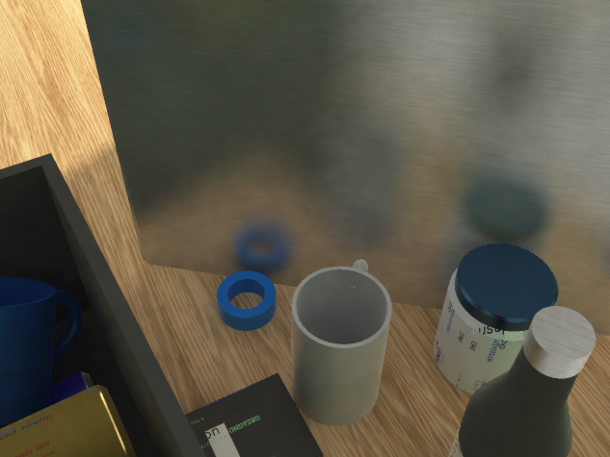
Depth comparison between the spot at pixel <225, 190> and the bottle at <520, 417>: which is farther? -> The spot at pixel <225, 190>
From where this photo was taken, how far away is the box at <256, 441>? (in cm) -> Around 51.3 cm
Range to the mug at <0, 347>? (in cm) -> Around 44.3 cm
In terms of depth, which comes first from the camera: the spot at pixel <201, 260> or the spot at pixel <279, 450>? -> The spot at pixel <279, 450>
Please report the distance between the lens and the spot at pixel <296, 304>. (in cm) -> Around 49.9 cm
What's the range from the camera to the spot at pixel <211, 223>? (in cm) -> Around 59.8 cm
Any idea how far the mug at <0, 347> is from the spot at pixel <201, 260>? (in cm) -> Around 22.1 cm
